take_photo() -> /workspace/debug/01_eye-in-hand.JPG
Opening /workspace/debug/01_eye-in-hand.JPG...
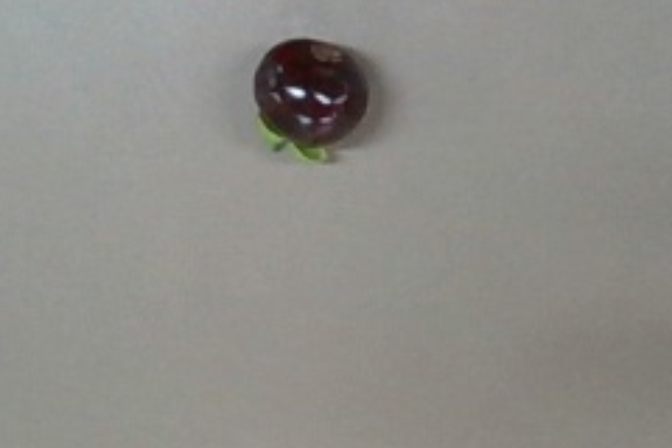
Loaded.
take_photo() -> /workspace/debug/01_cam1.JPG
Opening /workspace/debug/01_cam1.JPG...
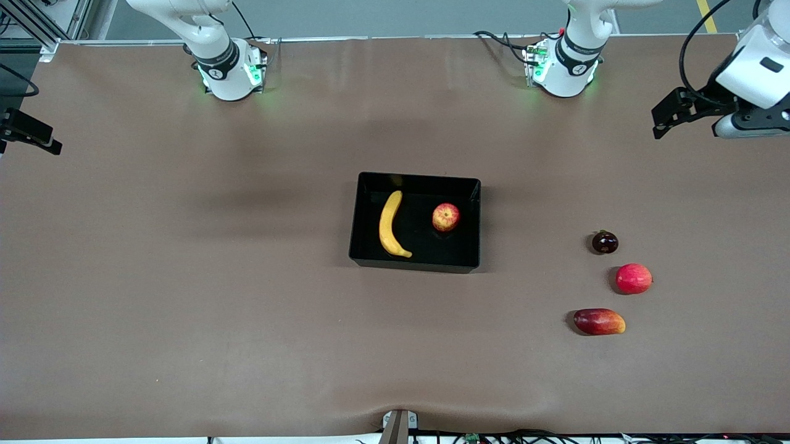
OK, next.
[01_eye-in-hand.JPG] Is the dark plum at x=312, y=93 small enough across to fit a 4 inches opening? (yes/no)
yes

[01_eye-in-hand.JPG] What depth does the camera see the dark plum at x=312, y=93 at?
about 22.3 inches

